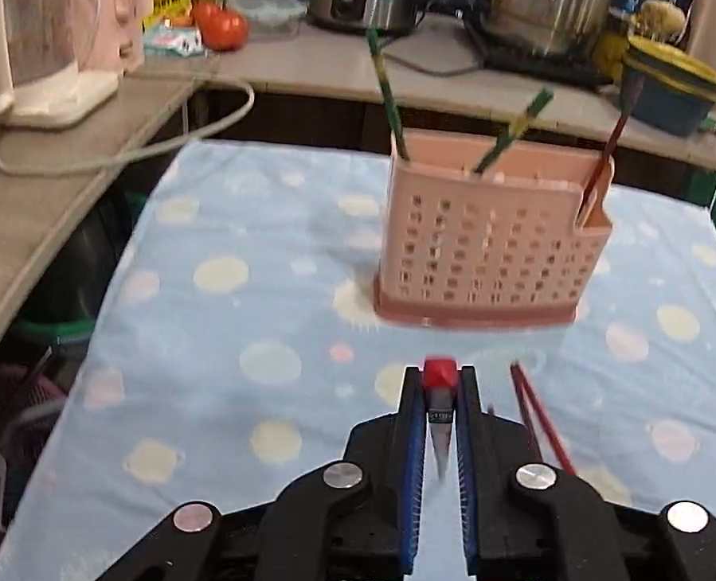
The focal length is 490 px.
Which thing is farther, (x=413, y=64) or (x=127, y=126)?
(x=413, y=64)

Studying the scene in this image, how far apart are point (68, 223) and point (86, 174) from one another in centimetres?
7.3

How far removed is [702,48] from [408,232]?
116.7 centimetres

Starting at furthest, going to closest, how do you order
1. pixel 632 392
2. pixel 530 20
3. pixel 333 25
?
pixel 333 25 > pixel 530 20 > pixel 632 392

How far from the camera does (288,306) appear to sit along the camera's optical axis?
16.61 inches

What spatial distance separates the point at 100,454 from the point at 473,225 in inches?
12.57

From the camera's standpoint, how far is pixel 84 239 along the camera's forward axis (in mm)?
604

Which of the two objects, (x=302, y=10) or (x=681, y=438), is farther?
(x=302, y=10)

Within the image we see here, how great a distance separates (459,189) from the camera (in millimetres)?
328

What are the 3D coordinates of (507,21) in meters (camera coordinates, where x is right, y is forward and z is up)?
(0.283, 0.837, 0.537)

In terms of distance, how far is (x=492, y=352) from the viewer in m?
0.396

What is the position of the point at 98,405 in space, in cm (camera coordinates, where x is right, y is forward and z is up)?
(-20.1, 33.1, -8.9)

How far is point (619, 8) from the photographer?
3.192 ft

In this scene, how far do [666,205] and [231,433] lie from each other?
65.4 centimetres

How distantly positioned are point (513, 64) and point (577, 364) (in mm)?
704

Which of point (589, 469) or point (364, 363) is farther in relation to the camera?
point (364, 363)

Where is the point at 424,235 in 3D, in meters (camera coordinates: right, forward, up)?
(0.049, 0.358, 0.041)

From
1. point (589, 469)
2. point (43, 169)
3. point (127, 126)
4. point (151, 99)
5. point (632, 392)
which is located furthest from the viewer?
point (151, 99)

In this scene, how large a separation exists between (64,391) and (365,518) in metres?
0.614

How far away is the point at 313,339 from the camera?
1.304 feet

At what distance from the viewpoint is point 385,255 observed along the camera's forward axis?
0.382 meters

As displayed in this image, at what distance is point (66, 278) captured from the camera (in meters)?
0.592

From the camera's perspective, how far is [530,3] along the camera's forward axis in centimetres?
78.0
